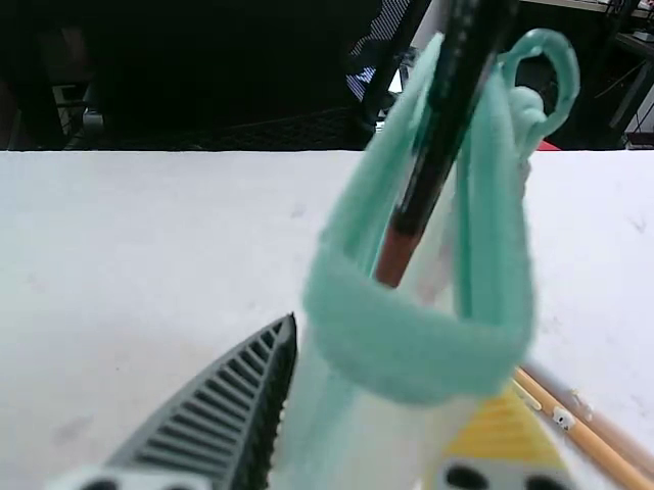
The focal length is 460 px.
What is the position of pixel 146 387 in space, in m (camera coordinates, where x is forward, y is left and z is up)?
(0.251, 0.092, -0.080)

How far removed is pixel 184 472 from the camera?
0.08m

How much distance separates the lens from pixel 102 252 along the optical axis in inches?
12.20

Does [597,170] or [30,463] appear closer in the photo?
[30,463]

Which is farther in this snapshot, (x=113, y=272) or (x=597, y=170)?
(x=597, y=170)

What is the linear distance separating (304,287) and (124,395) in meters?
0.13

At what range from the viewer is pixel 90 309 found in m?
0.28

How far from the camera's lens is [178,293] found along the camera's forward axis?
11.72 inches

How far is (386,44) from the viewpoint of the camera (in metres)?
0.69

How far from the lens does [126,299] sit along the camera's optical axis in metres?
0.29

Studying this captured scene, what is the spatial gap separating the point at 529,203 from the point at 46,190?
41.1cm

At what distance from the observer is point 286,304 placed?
30.9 cm

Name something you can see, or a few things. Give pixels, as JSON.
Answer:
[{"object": "pouch", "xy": [409, 352]}]

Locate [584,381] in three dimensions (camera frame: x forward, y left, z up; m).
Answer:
(0.304, -0.174, -0.093)

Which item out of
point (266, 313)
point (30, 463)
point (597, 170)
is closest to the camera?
point (30, 463)

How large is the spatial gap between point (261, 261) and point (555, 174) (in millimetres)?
342

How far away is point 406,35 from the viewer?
2.266ft

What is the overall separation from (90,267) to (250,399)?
0.24 meters
